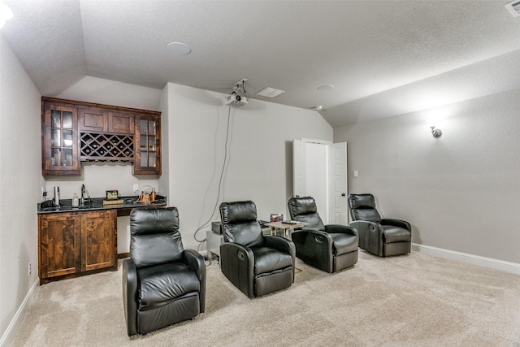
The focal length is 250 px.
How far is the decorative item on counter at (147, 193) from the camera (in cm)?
427.3
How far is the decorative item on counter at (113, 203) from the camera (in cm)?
385.4
